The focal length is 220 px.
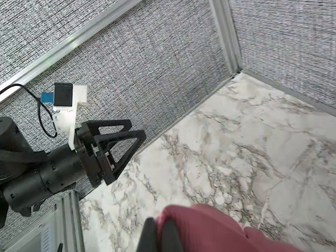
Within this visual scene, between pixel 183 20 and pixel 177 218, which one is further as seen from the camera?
pixel 183 20

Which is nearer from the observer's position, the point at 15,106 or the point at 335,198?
the point at 335,198

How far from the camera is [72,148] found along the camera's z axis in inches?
12.32

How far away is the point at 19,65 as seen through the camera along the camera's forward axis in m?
0.523

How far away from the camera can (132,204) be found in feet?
2.072

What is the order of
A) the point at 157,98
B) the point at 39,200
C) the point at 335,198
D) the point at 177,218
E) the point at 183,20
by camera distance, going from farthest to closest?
the point at 157,98 → the point at 183,20 → the point at 335,198 → the point at 39,200 → the point at 177,218

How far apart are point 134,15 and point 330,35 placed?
46.9 centimetres

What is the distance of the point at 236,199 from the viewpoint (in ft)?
1.708

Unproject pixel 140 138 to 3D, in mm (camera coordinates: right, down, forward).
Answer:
(-47, 18, 362)

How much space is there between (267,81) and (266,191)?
34.7 centimetres

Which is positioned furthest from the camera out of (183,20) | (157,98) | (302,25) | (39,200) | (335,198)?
(157,98)

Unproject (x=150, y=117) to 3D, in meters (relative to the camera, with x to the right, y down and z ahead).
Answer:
(-0.065, -0.033, 0.771)

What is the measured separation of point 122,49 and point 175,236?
60.4 cm

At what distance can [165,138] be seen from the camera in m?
0.740

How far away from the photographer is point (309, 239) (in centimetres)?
42.4

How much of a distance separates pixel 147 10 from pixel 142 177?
1.511 feet

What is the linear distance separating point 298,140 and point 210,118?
0.252m

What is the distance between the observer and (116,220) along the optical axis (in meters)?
0.623

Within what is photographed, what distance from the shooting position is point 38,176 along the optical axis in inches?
11.77

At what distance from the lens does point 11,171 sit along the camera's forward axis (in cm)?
27.8

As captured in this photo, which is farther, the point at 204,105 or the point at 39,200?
the point at 204,105

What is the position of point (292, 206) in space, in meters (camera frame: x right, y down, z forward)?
(0.251, 0.151, 0.466)

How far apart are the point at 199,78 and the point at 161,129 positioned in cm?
22.5
